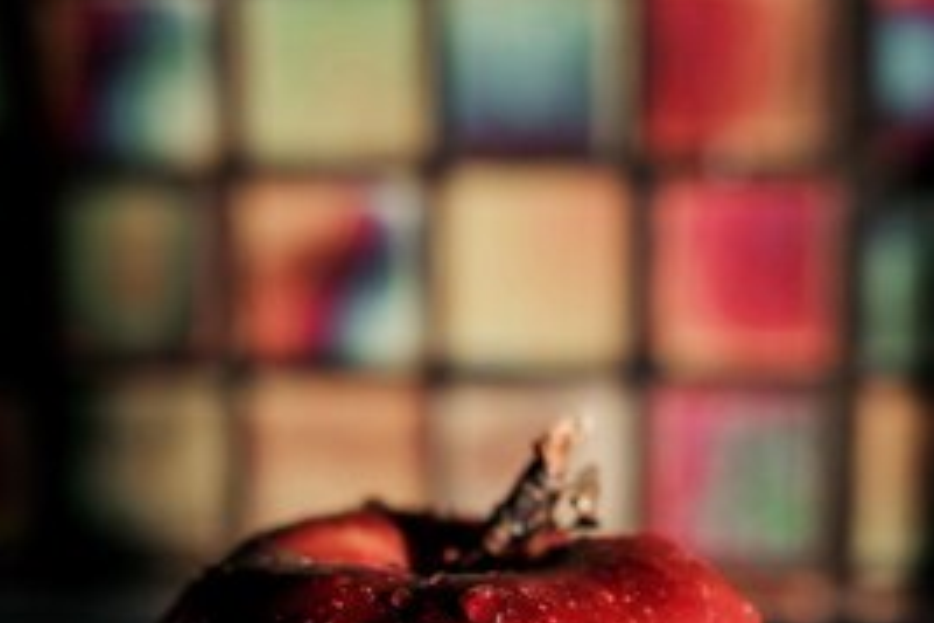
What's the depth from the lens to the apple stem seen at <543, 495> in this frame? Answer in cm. It's about 36.3 cm away.
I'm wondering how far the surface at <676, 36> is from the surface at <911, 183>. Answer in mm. 39 mm
